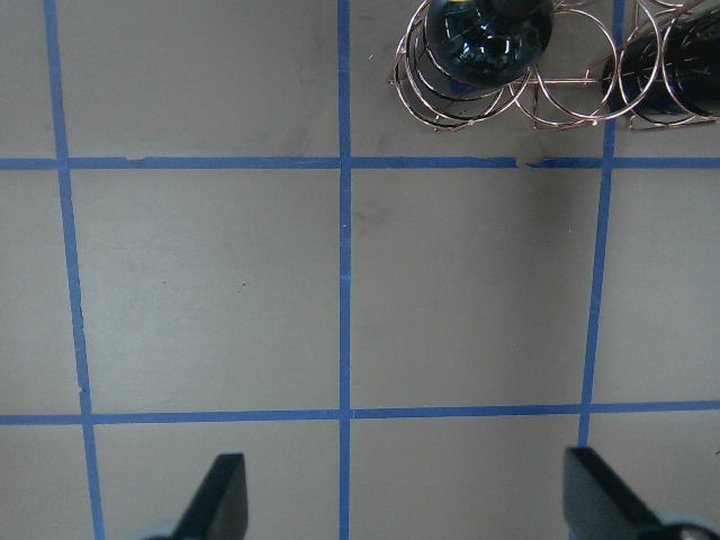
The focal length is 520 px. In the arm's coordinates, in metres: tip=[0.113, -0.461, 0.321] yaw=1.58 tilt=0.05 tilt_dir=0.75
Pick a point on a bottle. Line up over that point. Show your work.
Bottle: at (486, 42)
Where the gripper would land: (363, 286)
Offset right in the picture ~ 0.061 m
Offset up in the picture ~ 0.163 m
Picture right, in the arm's axes = (cos(yaw), sin(yaw)) = (cos(1.58), sin(1.58)) = (-0.009, 1.000)
Picture up, in the arm's axes = (-sin(yaw), cos(yaw)) = (-1.000, -0.009)
Move = offset right * picture right + offset up * picture up = 0.061 * (-0.009, 1.000) + 0.163 * (-1.000, -0.009) = (-0.164, 0.060) m
Target = tip + move = (0.113, -0.461) + (-0.164, 0.060) = (-0.051, -0.401) m
Distance to move = sqrt((-0.164)**2 + 0.060**2) = 0.175 m
Lined up before the move (within 0.02 m)? 0.175 >= 0.02, so no
